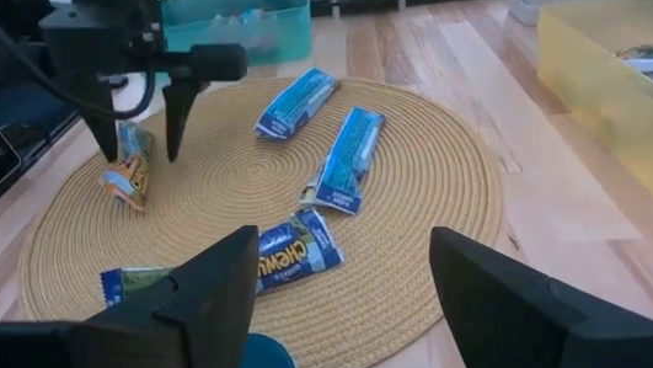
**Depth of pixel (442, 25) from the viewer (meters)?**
About 0.579 m.

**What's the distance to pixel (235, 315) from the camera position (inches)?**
About 3.2 in.

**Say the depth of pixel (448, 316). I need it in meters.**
About 0.098 m.

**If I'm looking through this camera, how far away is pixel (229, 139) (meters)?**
About 0.380 m.

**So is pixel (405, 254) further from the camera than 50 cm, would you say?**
No.

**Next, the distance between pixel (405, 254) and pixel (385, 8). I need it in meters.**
About 0.547 m.

